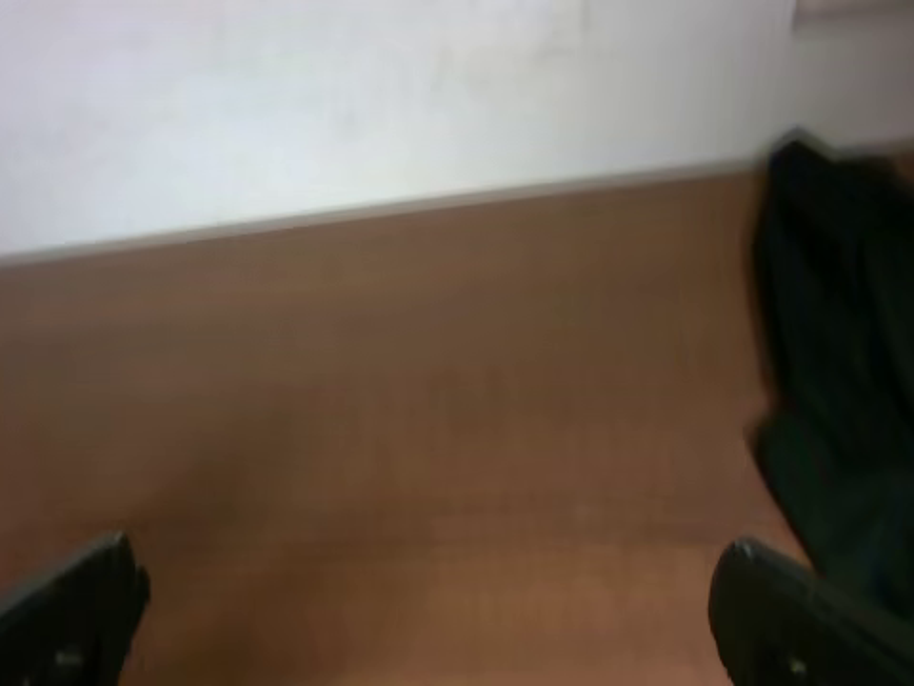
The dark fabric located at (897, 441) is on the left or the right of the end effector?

I'm going with right.

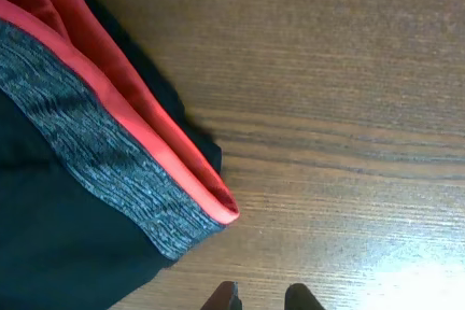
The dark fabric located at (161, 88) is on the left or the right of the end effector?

I'm going with left.

